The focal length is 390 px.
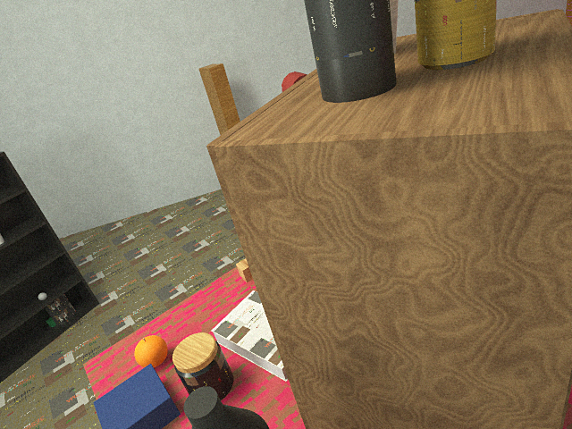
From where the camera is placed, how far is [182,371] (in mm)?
650

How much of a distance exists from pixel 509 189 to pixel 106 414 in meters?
0.709

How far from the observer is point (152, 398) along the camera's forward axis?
67.2cm

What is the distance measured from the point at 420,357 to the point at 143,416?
19.49 inches

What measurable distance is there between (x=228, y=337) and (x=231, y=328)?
0.023 metres

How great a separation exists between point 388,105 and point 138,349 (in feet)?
2.250

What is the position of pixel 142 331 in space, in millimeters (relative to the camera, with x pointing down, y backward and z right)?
(271, -904, -334)

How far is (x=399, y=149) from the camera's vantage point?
27.2 centimetres

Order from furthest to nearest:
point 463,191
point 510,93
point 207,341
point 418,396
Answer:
point 207,341
point 418,396
point 510,93
point 463,191

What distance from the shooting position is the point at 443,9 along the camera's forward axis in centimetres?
36.0

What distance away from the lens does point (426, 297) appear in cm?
33.3

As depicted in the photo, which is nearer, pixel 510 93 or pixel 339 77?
pixel 510 93

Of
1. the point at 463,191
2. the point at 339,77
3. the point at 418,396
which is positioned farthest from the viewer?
the point at 418,396

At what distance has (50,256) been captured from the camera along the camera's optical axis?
2.201m

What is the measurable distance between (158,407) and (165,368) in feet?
0.448

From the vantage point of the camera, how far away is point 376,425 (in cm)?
47.7

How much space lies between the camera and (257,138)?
341mm

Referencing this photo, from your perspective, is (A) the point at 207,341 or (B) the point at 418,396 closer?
(B) the point at 418,396

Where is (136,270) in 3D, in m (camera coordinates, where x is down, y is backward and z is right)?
(0.383, -2.667, -1.027)

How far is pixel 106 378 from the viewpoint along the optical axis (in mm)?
804

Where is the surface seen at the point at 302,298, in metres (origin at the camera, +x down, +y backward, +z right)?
(0.088, -0.407, 0.017)

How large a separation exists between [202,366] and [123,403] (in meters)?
0.164

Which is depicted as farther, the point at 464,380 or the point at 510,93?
the point at 464,380
